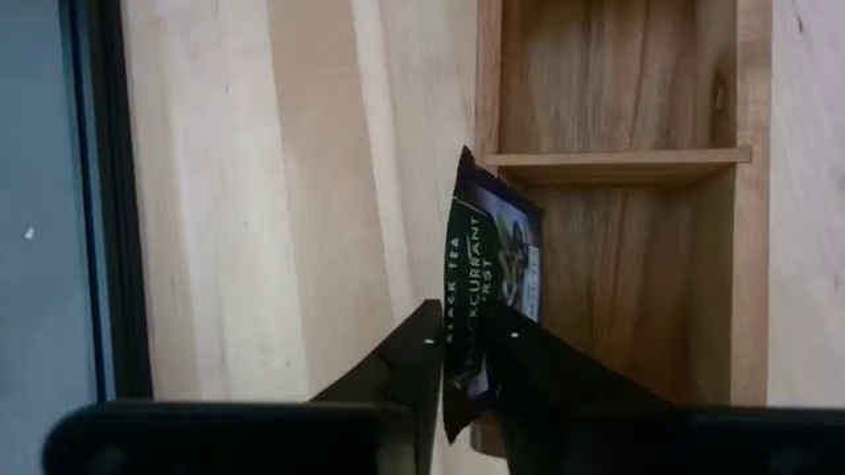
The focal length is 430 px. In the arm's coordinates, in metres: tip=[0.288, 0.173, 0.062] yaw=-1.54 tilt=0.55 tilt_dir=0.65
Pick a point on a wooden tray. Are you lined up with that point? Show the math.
Wooden tray: pixel (623, 81)
Where the gripper would land: (465, 316)
Offset right in the image ≈ 0.047 m
Offset up in the image ≈ 0.084 m
Image right, in the arm's axes = (cos(yaw), sin(yaw)) = (cos(-1.54), sin(-1.54)) = (0.031, -1.000)
Image up, in the arm's axes = (-sin(yaw), cos(yaw)) = (1.000, 0.031)
Move = offset right · image right + offset up · image up = 0.047 · (0.031, -1.000) + 0.084 · (1.000, 0.031) = (0.085, -0.044) m
Goal = tip + move = (0.288, 0.173) + (0.085, -0.044) = (0.373, 0.129) m
Distance to move = √(0.085² + (-0.044)²) = 0.096 m
Lined up (within 0.02 m)? 0.096 ≥ 0.02, so no
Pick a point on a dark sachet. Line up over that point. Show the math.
Dark sachet: pixel (494, 232)
Where the gripper would land: (465, 316)
Offset right in the image ≈ 0.008 m
Offset up in the image ≈ 0.022 m
Image right, in the arm's axes = (cos(yaw), sin(yaw)) = (cos(-1.54), sin(-1.54)) = (0.031, -1.000)
Image up, in the arm's axes = (-sin(yaw), cos(yaw)) = (1.000, 0.031)
Move = offset right · image right + offset up · image up = 0.008 · (0.031, -1.000) + 0.022 · (1.000, 0.031) = (0.022, -0.007) m
Goal = tip + move = (0.288, 0.173) + (0.022, -0.007) = (0.310, 0.166) m
Distance to move = √(0.022² + (-0.007)²) = 0.023 m
Already lined up (within 0.02 m)? 0.023 ≥ 0.02, so no
